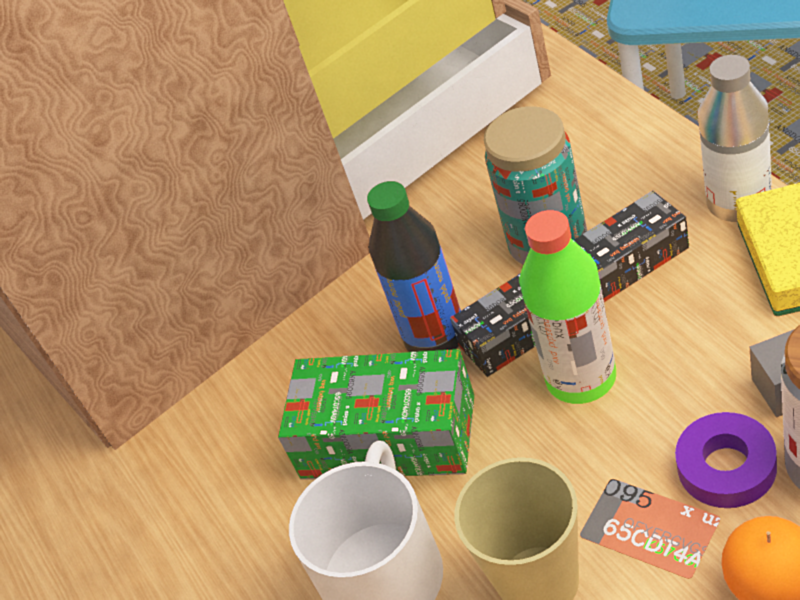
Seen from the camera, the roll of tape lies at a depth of 906 mm.
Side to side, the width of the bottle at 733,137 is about 53 mm.
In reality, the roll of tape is 69 mm wide.
